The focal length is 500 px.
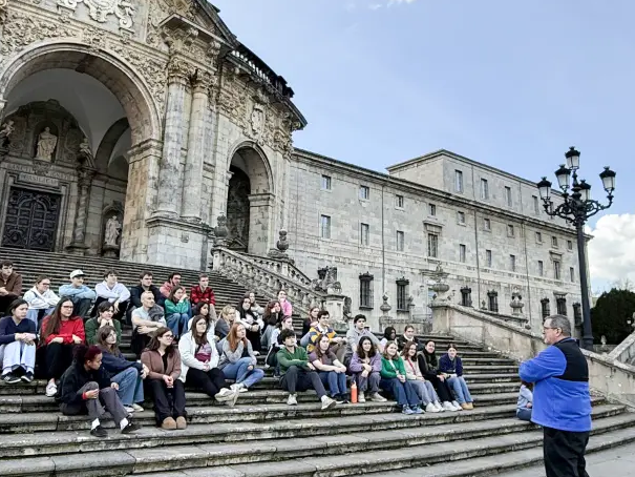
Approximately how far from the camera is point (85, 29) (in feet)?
54.5

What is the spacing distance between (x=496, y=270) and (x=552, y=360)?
3600cm

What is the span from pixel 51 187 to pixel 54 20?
668cm

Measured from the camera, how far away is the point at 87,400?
543cm

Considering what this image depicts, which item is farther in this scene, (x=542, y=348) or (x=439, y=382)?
(x=542, y=348)

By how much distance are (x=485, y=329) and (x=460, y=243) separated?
2213cm

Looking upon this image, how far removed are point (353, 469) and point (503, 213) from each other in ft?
121

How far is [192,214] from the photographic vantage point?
1791 cm

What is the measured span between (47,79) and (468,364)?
17.9m

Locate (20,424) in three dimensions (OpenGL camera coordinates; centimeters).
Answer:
(-309, -194, -510)

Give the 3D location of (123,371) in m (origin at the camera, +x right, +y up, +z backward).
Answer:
(-2.36, -1.61, -5.99)

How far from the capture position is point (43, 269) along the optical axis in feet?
40.4

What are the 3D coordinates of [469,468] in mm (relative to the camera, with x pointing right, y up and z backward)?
(1933, -2924, -6536)

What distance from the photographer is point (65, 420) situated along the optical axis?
531cm

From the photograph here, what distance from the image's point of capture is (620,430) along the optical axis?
33.4 ft

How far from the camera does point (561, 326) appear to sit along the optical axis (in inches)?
185

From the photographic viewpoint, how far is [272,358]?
897 centimetres

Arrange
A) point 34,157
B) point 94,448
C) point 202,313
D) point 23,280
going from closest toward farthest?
point 94,448
point 202,313
point 23,280
point 34,157

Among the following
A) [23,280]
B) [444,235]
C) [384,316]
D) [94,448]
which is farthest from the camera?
[444,235]

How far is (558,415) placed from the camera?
170 inches

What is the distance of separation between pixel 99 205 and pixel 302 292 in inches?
417

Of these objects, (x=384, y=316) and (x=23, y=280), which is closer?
(x=23, y=280)
